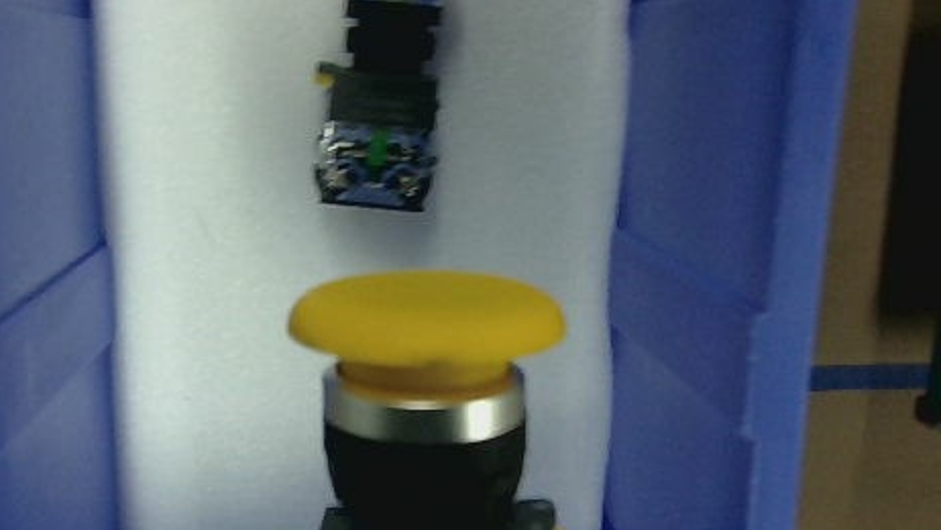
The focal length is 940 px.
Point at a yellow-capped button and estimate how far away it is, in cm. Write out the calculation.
Location: (416, 331)
Edge pixels: (292, 333), (563, 333)
Size in the image = 563 - 292 = 271 px
Real size ≈ 4.4 cm
Distance = focal length * real size / size in the image = 940 * 4.4 / 271 = 15.3 cm
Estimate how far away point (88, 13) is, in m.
0.298
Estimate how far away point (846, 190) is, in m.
0.348
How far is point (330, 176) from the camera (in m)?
0.286
